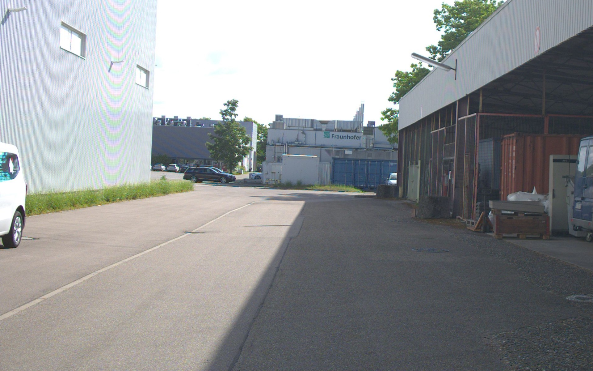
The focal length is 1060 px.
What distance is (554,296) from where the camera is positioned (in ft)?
43.5

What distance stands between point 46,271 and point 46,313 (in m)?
3.85

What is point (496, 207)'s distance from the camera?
29.1 m

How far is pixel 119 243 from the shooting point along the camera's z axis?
68.2 feet

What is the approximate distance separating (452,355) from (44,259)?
30.4 ft

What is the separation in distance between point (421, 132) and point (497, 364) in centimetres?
4790

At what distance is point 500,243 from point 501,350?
541 inches

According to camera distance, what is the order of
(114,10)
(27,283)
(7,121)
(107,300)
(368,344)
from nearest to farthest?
(368,344) → (107,300) → (27,283) → (7,121) → (114,10)

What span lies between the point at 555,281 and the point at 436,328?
17.1 ft

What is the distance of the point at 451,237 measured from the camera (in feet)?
81.8

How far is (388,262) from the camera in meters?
17.6

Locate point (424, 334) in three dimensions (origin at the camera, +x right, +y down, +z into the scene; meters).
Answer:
(1.23, 1.43, 9.98)

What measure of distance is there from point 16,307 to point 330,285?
14.2ft

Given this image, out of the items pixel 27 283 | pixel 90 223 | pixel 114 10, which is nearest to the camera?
pixel 27 283

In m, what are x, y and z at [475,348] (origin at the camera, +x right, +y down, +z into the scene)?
(1.60, 1.46, 9.33)

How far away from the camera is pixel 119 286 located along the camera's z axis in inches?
530

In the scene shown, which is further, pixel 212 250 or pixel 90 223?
pixel 90 223

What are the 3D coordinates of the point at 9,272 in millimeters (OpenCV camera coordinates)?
(-3896, 1228, 14442)

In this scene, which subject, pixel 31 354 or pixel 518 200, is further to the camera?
pixel 518 200

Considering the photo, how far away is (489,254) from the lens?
1987 cm

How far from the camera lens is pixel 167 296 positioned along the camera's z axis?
1259cm

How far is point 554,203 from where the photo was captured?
26.3 meters

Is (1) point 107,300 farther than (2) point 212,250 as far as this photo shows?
No
